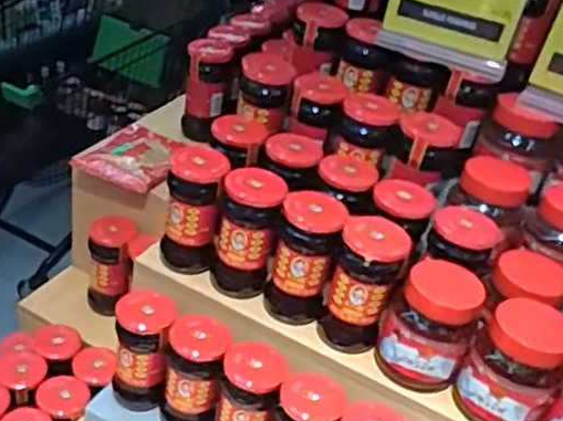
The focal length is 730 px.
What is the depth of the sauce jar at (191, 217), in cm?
83.5
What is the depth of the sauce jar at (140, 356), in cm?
84.7
